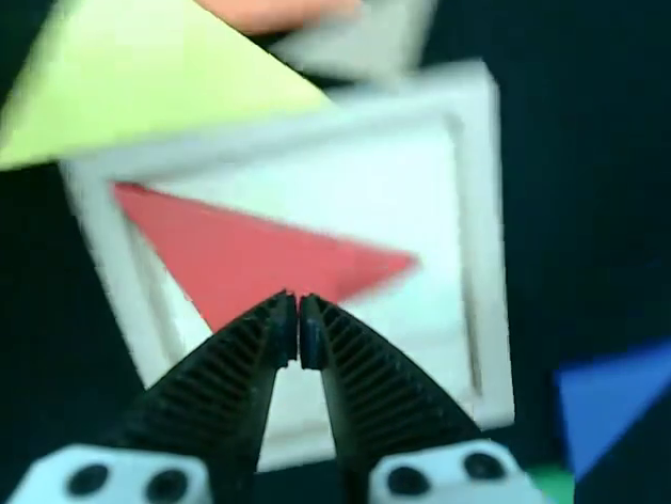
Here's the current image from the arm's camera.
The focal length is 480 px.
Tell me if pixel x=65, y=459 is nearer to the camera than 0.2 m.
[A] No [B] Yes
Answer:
[B] Yes
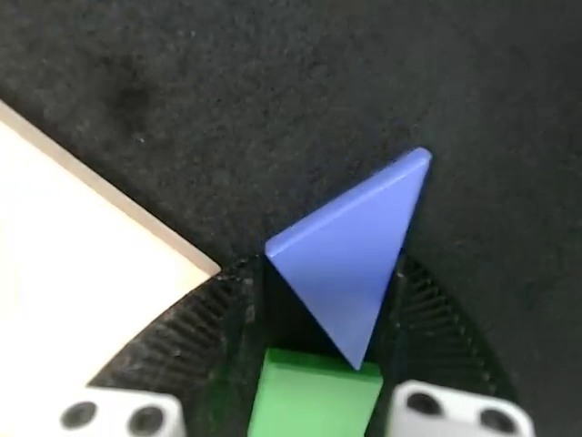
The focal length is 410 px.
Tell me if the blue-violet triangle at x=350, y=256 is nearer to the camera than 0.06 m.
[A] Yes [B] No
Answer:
[B] No
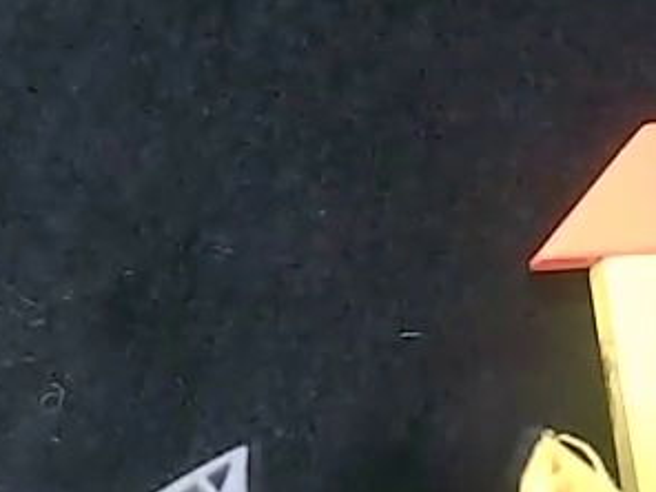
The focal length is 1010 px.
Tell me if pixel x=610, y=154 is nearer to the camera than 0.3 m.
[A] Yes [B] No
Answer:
[A] Yes
